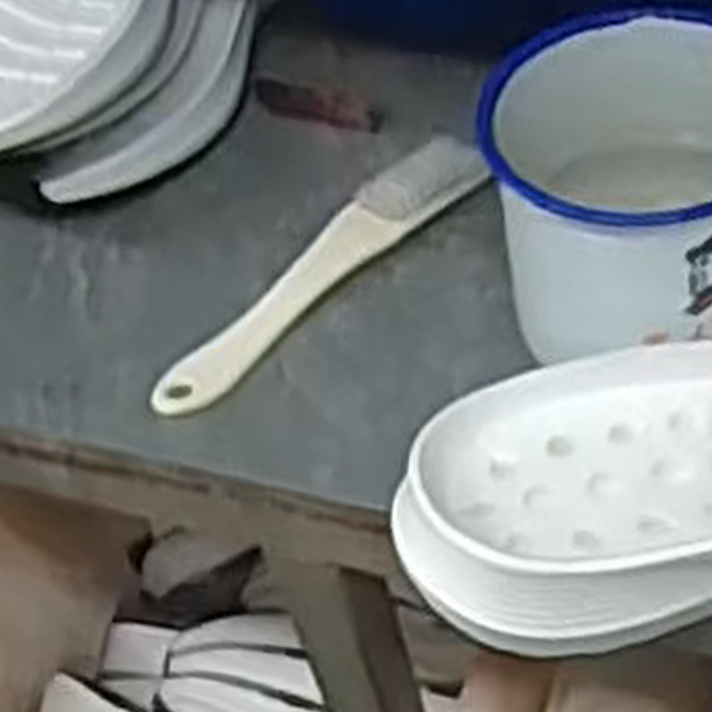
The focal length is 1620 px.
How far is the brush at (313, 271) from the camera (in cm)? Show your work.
Opposite edges: (150, 409), (472, 144)
Physical size parallel to the image plane ≈ 15.7 cm
Size in the image = √((472 − 150)² + (409 − 144)²) = 417 px
Distance = focal length × physical size ÷ size in the image = 1620 × 15.7 ÷ 417 = 61.0 cm
